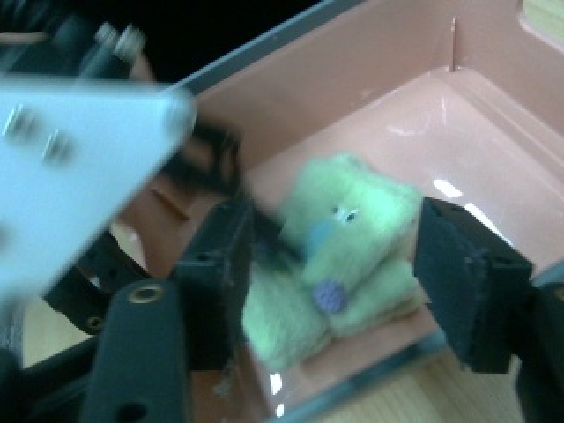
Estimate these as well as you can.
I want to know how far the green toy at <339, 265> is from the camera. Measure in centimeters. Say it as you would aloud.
eighteen centimetres
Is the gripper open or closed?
It is open.
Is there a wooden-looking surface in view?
Yes, there is.
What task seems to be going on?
The gripper seems to be picking up or placing a stuffed toy in a pinkish bin.
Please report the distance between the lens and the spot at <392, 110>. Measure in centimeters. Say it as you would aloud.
twenty-eight centimetres
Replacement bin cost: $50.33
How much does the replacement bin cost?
$50.33
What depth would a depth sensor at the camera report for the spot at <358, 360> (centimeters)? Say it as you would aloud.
twenty centimetres
